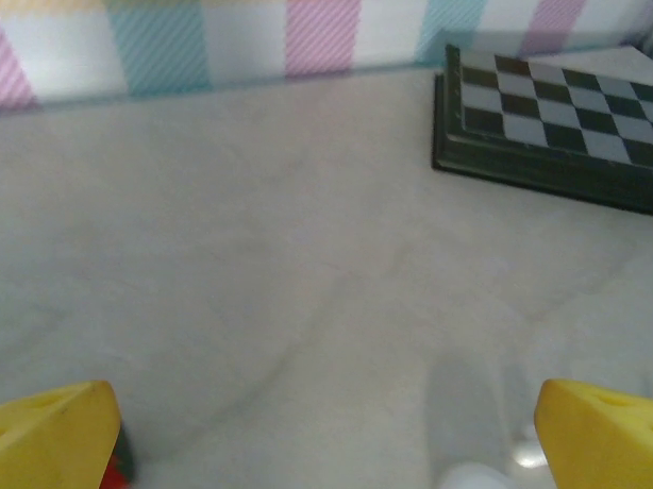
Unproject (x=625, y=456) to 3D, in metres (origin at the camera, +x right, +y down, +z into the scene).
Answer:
(0.049, 0.035, 0.068)

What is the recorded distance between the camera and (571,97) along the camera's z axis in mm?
449

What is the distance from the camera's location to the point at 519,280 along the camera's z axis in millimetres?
343

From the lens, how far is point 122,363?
0.266 m

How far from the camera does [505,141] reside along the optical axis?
0.386 metres

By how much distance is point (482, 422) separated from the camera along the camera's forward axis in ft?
0.884

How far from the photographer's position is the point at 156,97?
17.15 inches

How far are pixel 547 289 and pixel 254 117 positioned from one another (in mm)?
318

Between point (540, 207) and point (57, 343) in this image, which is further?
point (540, 207)

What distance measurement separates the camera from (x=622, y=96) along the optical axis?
46.3 cm

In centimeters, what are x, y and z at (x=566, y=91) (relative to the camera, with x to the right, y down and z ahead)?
(26.2, -16.6, 45.4)

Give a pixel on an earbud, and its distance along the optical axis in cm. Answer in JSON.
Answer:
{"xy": [529, 454], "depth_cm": 25.1}

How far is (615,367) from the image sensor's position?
0.998 ft

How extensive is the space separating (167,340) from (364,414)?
0.138 meters

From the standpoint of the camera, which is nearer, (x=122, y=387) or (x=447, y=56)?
(x=122, y=387)

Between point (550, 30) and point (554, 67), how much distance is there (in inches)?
6.32

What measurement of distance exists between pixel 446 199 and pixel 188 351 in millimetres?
259

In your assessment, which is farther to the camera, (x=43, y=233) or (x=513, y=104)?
(x=513, y=104)

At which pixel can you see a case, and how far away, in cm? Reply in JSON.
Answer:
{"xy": [478, 484], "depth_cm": 24.7}
